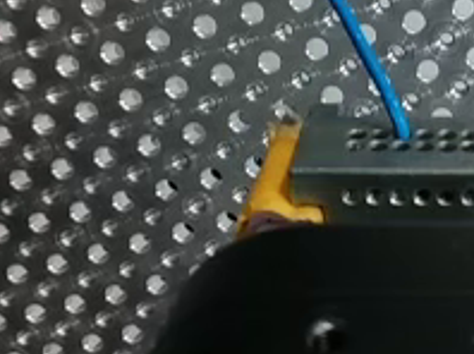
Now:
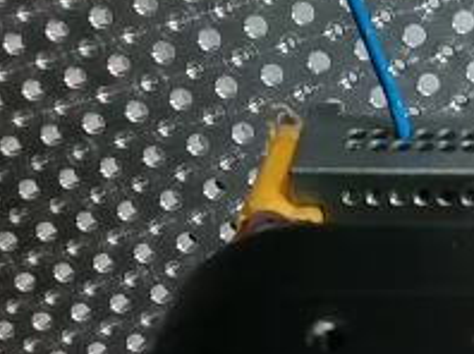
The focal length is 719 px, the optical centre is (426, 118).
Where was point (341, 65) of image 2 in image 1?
[291, 66]
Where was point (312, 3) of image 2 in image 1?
[261, 3]
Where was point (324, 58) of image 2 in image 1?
[275, 58]
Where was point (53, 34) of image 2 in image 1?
[1, 35]
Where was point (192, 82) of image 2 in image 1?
[141, 82]
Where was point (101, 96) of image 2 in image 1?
[49, 97]
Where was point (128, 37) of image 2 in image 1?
[75, 37]
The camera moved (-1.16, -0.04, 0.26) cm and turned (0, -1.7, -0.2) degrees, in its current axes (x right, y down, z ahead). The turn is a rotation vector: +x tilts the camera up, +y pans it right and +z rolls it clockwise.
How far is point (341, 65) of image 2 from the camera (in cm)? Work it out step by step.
Match in image 1: (291, 66)
Lens distortion: small
Without the rotation = (291, 66) rotated by (0, 1.7, 0.2) degrees = (313, 66)
Disparity in x = 313 − 341 = -28 px
Pixels from centre = 313 − 426 = -113 px
Depth = (focal length × move right − pixels from centre × move ahead) ÷ disparity = (719 × (-1.16) − (-113) × 0.26) ÷ (-28) = (-834.04 − (-29.38)) ÷ (-28) = -804.66 ÷ (-28) = 28.7 cm
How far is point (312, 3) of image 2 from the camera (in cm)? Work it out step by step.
Match in image 1: (261, 3)
Lens distortion: small
Without the rotation = (261, 3) rotated by (0, 1.7, 0.2) degrees = (284, 3)
Disparity in x = 284 − 312 = -28 px
Pixels from centre = 284 − 426 = -142 px
Depth = (focal length × move right − pixels from centre × move ahead) ÷ disparity = (719 × (-1.16) − (-142) × 0.26) ÷ (-28) = (-834.04 − (-36.92)) ÷ (-28) = -797.12 ÷ (-28) = 28.5 cm
